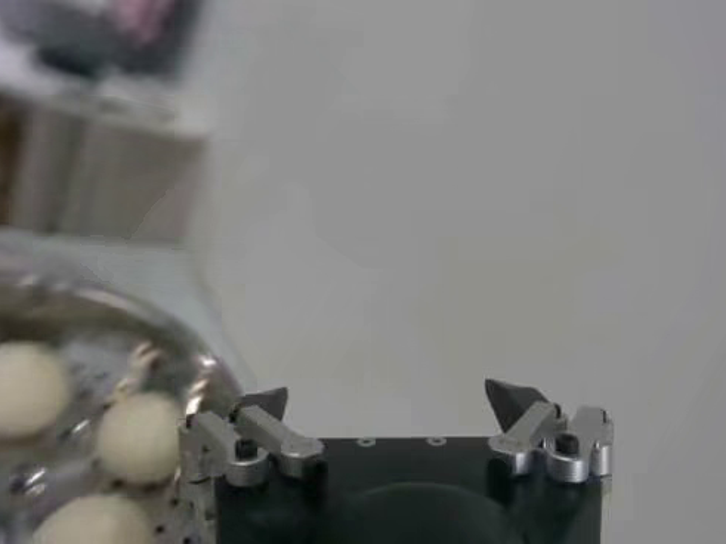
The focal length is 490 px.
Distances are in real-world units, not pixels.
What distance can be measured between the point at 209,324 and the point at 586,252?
0.616 m

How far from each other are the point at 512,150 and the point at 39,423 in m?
0.452

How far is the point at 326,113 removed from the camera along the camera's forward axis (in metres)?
0.658

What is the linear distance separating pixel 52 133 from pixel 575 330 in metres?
1.265

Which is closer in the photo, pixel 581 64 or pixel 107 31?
pixel 581 64

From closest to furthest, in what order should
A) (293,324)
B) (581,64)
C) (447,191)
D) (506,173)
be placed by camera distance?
1. (581,64)
2. (506,173)
3. (447,191)
4. (293,324)

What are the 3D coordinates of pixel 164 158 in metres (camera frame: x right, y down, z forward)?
(-0.417, -0.238, 1.030)

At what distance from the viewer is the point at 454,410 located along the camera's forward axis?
47.2 centimetres

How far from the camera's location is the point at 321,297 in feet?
2.111

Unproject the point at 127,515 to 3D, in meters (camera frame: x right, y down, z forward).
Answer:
(-0.161, 0.166, 0.329)

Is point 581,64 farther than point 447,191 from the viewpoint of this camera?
No

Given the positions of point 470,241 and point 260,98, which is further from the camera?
point 260,98

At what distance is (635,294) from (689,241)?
0.052 metres

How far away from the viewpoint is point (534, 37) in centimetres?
43.7

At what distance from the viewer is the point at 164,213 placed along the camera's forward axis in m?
1.016

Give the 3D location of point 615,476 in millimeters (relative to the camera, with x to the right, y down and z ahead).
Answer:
(192, 155, 362)

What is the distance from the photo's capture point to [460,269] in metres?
0.477

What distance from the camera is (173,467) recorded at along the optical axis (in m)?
0.388

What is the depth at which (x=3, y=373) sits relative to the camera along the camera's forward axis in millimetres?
357

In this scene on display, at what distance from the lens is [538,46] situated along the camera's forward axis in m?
0.433

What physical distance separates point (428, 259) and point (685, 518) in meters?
0.300

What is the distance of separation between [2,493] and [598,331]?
0.450 metres

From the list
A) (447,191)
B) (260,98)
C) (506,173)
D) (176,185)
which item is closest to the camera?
(506,173)
